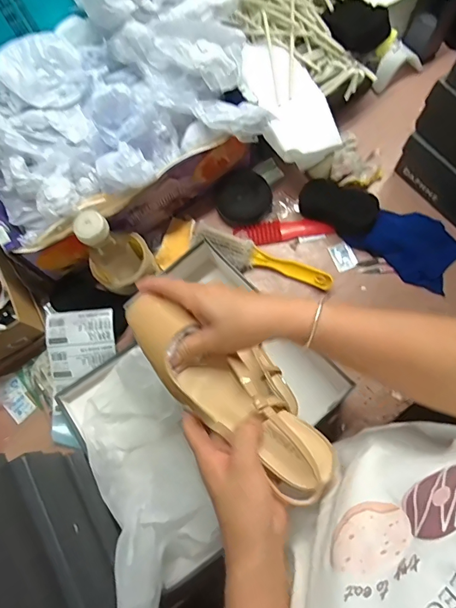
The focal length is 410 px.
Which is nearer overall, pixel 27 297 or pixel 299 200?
pixel 27 297

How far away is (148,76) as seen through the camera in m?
0.598

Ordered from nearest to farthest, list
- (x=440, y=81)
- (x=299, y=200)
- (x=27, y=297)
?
(x=440, y=81)
(x=27, y=297)
(x=299, y=200)

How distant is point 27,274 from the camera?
2.035ft

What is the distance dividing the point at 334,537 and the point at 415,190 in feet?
1.938

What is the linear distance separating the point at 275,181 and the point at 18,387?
53.5 cm

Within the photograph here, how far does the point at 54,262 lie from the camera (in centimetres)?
61.0

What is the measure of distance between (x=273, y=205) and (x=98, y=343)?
36.7 cm

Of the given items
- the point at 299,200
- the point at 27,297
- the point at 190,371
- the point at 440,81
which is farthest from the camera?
the point at 299,200

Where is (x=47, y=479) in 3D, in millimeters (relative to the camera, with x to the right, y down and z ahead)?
(-196, 191, 449)

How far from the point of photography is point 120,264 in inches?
23.12

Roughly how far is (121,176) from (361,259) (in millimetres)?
390

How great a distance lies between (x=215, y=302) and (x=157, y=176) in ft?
0.863

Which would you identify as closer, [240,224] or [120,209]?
[120,209]

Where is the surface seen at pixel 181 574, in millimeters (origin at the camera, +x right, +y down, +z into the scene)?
(-62, 365, 555)

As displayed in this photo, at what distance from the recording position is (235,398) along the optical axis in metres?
0.397

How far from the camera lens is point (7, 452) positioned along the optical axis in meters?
0.629

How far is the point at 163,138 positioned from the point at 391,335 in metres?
0.450

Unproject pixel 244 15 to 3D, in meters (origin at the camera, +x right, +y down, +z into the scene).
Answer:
(0.027, -0.475, 0.677)

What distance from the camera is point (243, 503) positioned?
32.6cm

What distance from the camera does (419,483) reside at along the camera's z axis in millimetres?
278

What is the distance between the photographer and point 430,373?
1.073 ft

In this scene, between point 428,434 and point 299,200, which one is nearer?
point 428,434
